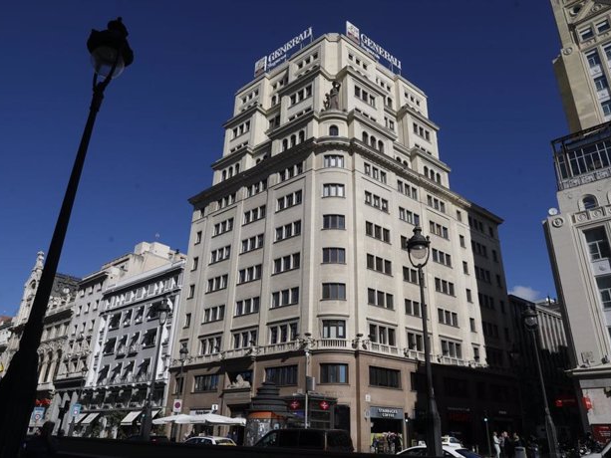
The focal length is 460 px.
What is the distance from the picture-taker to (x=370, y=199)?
145 feet

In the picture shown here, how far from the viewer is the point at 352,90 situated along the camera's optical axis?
49895mm

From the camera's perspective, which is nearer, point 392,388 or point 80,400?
point 392,388

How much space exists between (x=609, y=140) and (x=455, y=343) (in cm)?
2297

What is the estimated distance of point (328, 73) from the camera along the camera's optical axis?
5167 centimetres

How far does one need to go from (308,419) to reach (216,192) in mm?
30531

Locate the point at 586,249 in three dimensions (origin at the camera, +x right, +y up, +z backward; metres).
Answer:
(22.66, -1.64, -36.93)

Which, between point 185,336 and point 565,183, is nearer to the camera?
point 565,183

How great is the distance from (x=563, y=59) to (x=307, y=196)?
1400 inches

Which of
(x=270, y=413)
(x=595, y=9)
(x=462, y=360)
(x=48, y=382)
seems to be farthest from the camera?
(x=48, y=382)

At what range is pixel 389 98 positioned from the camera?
188 ft

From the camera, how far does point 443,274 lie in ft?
158

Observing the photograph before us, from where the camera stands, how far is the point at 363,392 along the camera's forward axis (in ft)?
116

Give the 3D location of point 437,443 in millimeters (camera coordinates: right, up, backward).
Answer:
(2953, -4814, -10350)

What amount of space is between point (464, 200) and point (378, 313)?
23244 millimetres

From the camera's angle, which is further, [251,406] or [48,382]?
[48,382]

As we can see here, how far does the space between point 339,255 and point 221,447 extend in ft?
108

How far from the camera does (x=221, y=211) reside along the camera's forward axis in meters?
53.2

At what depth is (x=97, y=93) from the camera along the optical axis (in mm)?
7038

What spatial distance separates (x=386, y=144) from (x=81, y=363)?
162 ft

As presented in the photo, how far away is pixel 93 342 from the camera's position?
62856 millimetres

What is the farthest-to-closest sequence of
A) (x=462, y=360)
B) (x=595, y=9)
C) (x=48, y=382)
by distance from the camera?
1. (x=48, y=382)
2. (x=595, y=9)
3. (x=462, y=360)

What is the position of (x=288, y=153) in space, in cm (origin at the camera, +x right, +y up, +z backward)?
(-169, 757, -4677)
